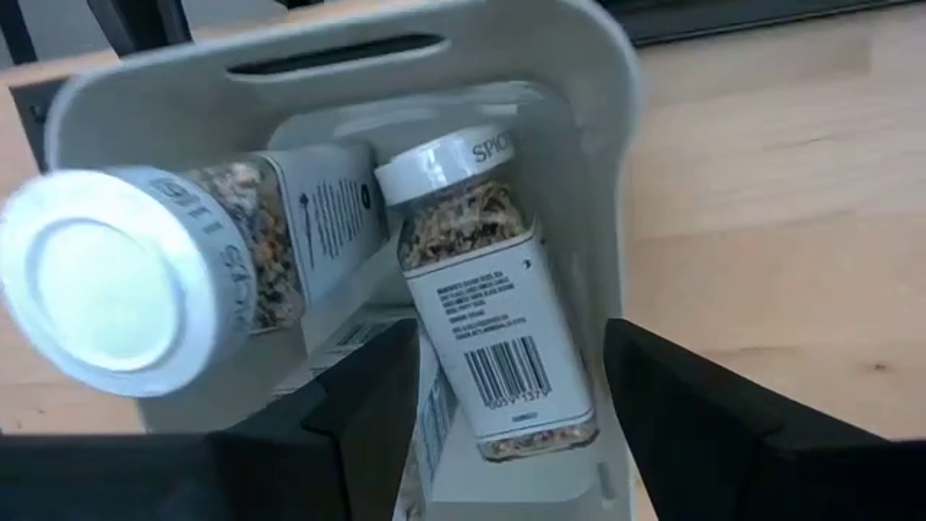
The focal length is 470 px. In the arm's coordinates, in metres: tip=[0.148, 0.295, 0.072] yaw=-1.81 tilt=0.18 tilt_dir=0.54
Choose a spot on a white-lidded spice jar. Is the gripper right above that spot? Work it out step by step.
White-lidded spice jar: at (473, 262)
Going straight down, the gripper lands at: (514, 309)
Gap right in the image ≈ -0.012 m
Gap up in the image ≈ 0.014 m
Image right, in the arm's axes = (cos(yaw), sin(yaw)) = (cos(-1.81), sin(-1.81)) = (-0.237, -0.972)
Image up, in the arm's axes = (-sin(yaw), cos(yaw)) = (0.972, -0.237)
Move = gap right * image right + gap up * image up = -0.012 * (-0.237, -0.972) + 0.014 * (0.972, -0.237) = (0.016, 0.008) m
New position = tip + move = (0.148, 0.295) + (0.016, 0.008) = (0.164, 0.303) m
Distance to move = sqrt(0.016^2 + 0.008^2) = 0.018 m
Lined up (within 0.02 m)? 0.018 < 0.02, so yes
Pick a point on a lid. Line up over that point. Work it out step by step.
Lid: at (455, 158)
Going straight down, the gripper lands at: (514, 309)
Gap right in the image ≈ -0.017 m
Gap up in the image ≈ 0.043 m
Image right, in the arm's axes = (cos(yaw), sin(yaw)) = (cos(-1.81), sin(-1.81)) = (-0.237, -0.972)
Image up, in the arm's axes = (-sin(yaw), cos(yaw)) = (0.972, -0.237)
Move = gap right * image right + gap up * image up = -0.017 * (-0.237, -0.972) + 0.043 * (0.972, -0.237) = (0.046, 0.006) m
New position = tip + move = (0.148, 0.295) + (0.046, 0.006) = (0.194, 0.301) m
Distance to move = sqrt(0.046^2 + 0.006^2) = 0.046 m
Lined up before moving (within 0.02 m)? 0.046 >= 0.02, so no
